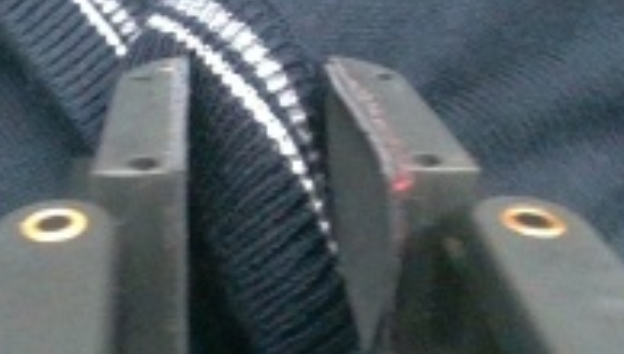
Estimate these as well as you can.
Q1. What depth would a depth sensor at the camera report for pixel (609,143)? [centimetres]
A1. 16.2 cm

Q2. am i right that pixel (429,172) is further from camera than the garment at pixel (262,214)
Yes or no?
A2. No

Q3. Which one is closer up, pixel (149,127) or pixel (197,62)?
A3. Pixel (149,127)

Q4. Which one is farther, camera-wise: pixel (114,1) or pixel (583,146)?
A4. Pixel (583,146)

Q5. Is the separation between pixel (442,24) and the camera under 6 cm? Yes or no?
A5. No

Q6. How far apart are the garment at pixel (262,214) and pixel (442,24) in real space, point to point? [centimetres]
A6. 6.5 cm

